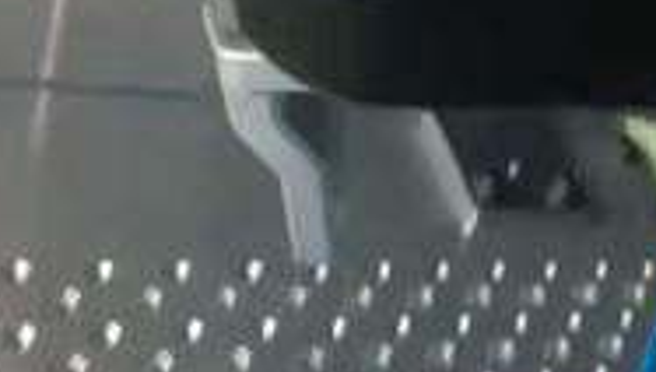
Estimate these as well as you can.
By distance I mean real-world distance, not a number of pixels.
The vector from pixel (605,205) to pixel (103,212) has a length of 17cm.
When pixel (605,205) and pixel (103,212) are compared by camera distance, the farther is pixel (605,205).
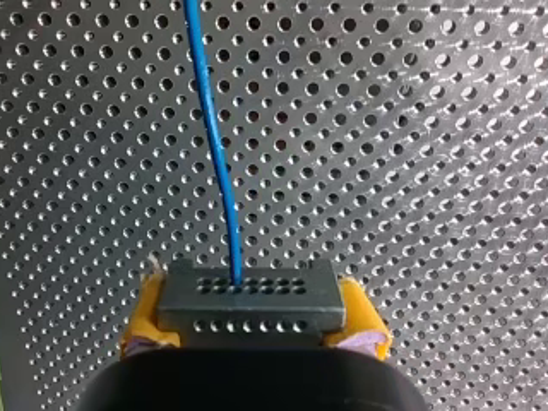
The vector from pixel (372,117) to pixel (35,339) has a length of 36cm.
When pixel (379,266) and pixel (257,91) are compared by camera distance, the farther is pixel (379,266).
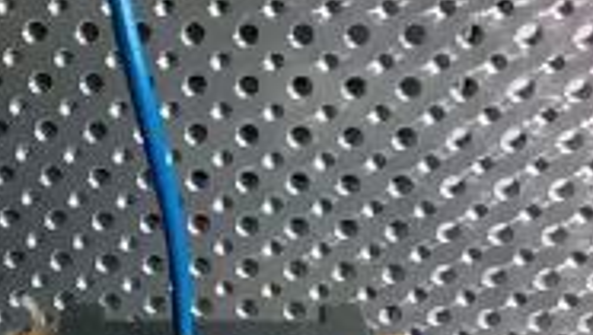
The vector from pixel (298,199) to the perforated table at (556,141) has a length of 10cm.
